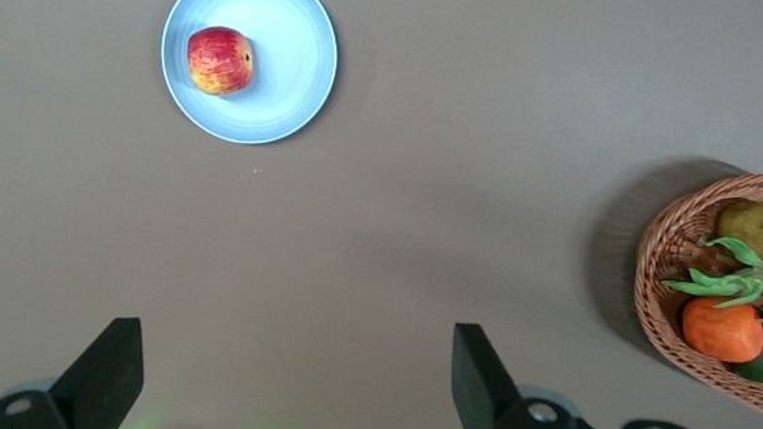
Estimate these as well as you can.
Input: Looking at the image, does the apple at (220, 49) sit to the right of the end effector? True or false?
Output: False.
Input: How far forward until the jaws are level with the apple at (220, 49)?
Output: About 39.3 cm.
